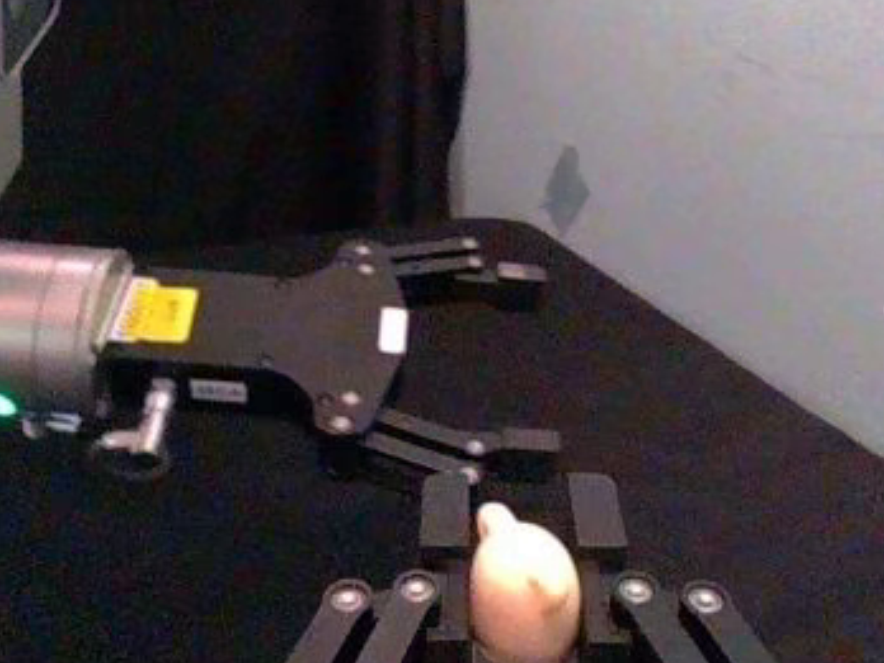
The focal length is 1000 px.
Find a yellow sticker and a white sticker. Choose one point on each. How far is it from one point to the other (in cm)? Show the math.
Yellow sticker: pixel (158, 313), depth ≈ 33.3 cm
White sticker: pixel (395, 321), depth ≈ 34.1 cm
Offset in the image plane ≈ 7.8 cm
Depth offset = 34.1 - 33.3 = 0.8 cm
Total distance = sqrt(offset in the image plane^2 + depth offset^2) = sqrt(7.8^2 + 0.8^2) = 7.8 cm
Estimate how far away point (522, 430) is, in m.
0.316
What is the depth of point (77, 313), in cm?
31.9
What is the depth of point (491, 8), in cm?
90.3
